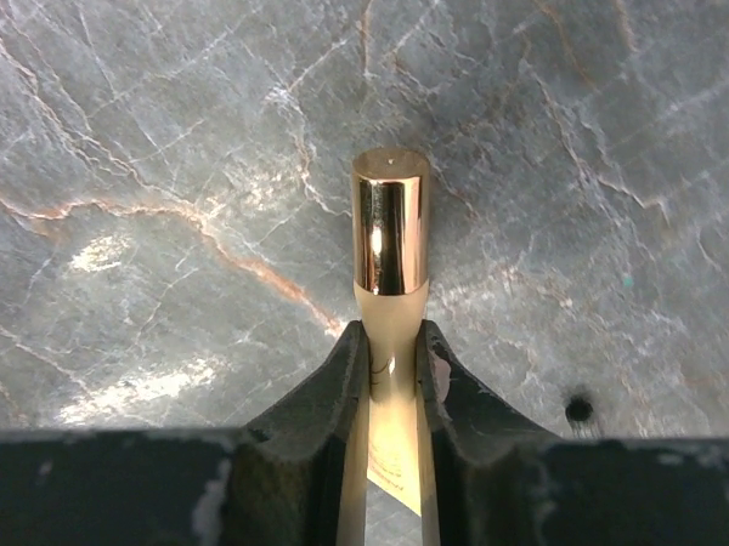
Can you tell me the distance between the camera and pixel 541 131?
124mm

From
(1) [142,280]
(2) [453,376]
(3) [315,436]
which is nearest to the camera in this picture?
(3) [315,436]

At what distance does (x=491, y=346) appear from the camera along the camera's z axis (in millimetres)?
166

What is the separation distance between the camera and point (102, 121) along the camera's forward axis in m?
0.13

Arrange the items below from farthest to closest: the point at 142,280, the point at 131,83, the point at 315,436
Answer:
the point at 142,280
the point at 131,83
the point at 315,436

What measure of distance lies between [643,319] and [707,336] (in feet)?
0.08

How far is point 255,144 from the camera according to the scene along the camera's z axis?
13.0 cm

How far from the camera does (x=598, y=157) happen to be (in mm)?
127

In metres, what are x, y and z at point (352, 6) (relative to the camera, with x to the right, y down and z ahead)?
(-0.002, -0.056, 0.110)

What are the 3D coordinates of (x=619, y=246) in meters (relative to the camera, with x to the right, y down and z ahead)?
(0.071, -0.007, 0.142)

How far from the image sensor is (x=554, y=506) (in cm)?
3.0

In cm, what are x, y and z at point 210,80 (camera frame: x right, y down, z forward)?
(-3.5, -4.4, 12.1)

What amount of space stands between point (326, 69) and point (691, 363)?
0.489 ft

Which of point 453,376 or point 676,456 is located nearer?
point 676,456

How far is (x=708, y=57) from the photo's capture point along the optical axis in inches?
4.40

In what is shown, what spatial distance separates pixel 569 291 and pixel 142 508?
142 mm

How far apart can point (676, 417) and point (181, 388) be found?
0.579 feet

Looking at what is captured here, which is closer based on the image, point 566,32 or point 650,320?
point 566,32

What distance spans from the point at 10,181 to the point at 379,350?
0.338 feet

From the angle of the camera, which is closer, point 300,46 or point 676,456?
point 676,456

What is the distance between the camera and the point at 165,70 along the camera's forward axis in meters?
0.12

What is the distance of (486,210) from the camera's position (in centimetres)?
13.7

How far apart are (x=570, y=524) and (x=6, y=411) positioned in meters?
0.22
